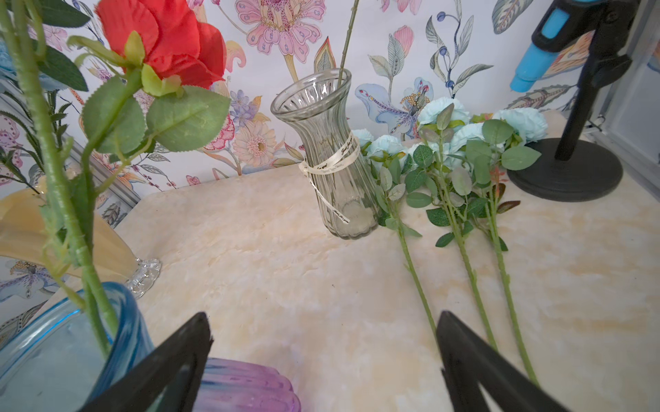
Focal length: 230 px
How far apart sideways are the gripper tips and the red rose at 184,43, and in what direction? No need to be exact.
Roughly 4 inches to the left.
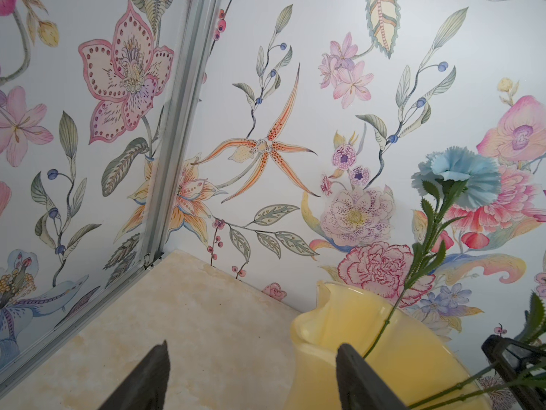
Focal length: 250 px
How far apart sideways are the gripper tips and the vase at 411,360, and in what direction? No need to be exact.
Roughly 5 inches to the right.
